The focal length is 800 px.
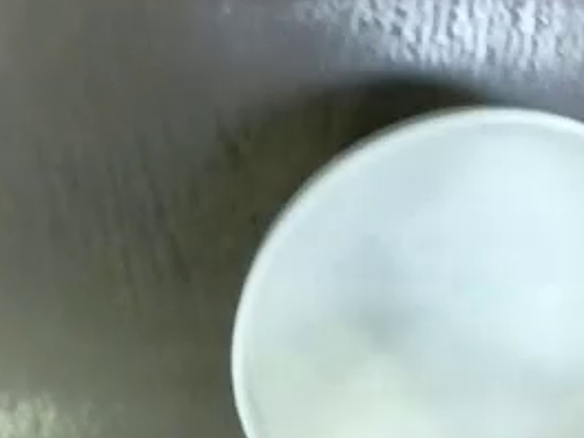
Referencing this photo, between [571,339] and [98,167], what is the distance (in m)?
0.140

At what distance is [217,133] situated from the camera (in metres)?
0.212

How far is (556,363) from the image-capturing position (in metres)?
0.219

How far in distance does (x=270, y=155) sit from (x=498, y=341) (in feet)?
0.271

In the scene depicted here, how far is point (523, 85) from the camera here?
0.211 m

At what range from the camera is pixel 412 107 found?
21.2 centimetres

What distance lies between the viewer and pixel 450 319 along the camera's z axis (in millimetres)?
218

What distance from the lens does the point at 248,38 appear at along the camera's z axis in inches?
8.01

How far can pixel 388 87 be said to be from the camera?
8.24 inches

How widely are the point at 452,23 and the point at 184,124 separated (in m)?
0.075

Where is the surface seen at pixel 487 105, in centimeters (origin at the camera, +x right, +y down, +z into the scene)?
(5.3, -3.1, 21.3)

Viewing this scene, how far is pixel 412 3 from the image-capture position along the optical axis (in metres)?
0.202

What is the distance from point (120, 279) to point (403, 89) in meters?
0.094

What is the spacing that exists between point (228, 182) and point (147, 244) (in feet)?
0.094

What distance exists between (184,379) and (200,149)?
6.9cm

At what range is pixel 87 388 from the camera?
23.1 cm

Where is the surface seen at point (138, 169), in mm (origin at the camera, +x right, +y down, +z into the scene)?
(-41, -14, 213)

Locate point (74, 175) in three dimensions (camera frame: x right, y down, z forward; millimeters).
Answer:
(-59, -12, 211)
